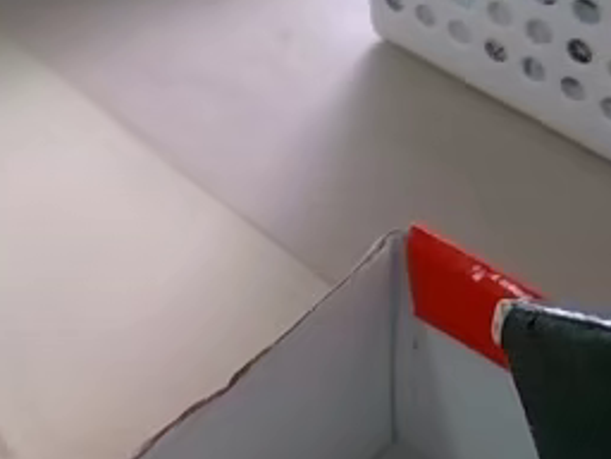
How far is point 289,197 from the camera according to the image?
319 millimetres

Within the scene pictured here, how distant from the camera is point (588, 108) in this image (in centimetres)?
30.7

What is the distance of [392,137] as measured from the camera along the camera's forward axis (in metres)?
0.34

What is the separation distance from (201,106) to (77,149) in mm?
49

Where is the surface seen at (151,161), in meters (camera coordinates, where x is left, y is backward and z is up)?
(0.055, -0.336, 0.024)

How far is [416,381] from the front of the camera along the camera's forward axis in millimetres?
225

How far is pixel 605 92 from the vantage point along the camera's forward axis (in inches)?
11.75

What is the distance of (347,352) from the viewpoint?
8.00 inches

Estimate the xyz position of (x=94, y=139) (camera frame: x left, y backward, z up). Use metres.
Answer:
(0.077, -0.342, 0.033)

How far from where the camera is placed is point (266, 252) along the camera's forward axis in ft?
0.99

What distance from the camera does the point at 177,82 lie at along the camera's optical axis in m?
0.36

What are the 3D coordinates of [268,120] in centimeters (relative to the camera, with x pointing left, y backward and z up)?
(1.4, -34.6, 3.9)

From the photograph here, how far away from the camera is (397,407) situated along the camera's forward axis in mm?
238
